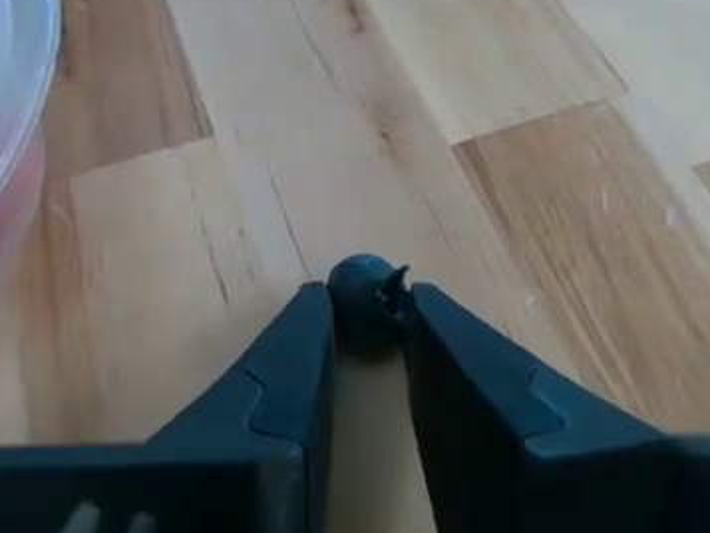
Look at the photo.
what is distance of the tiny dark berry to the camera
I need it in centimetres. A rough figure will do.
Answer:
The camera is separated from the tiny dark berry by 11 cm.
